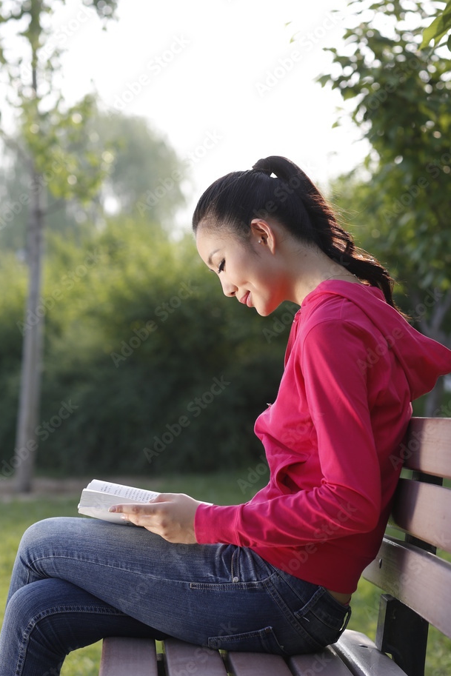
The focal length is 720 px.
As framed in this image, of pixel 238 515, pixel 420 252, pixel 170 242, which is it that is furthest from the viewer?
pixel 170 242

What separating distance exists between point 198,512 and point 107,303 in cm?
812

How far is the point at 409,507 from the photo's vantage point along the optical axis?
1.58m

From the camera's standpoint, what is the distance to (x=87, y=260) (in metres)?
11.8

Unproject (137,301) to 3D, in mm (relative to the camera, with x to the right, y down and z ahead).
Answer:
(-1138, -469, 9248)

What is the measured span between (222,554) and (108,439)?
23.9ft

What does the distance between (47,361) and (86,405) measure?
53.1 inches

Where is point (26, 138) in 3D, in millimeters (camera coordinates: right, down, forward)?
(-1852, -1859, 6626)

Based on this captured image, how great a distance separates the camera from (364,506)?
133 centimetres

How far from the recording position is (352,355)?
136 cm

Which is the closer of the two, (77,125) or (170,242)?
(77,125)

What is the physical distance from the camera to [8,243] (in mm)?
21715

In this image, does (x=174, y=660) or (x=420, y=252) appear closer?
(x=174, y=660)

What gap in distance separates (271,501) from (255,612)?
25 cm

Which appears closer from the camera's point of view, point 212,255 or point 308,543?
point 308,543

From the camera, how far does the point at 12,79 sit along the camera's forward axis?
6.62 m

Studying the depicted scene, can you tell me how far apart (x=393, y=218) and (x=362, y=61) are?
1.92 metres

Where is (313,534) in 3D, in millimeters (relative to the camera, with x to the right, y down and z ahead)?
(167, 373, 1369)

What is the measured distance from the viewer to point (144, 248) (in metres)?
9.89

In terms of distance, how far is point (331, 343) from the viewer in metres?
1.35

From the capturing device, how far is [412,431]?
156 centimetres

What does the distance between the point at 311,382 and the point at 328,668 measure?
0.63m

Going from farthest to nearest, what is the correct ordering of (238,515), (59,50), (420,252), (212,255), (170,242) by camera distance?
1. (170,242)
2. (59,50)
3. (420,252)
4. (212,255)
5. (238,515)
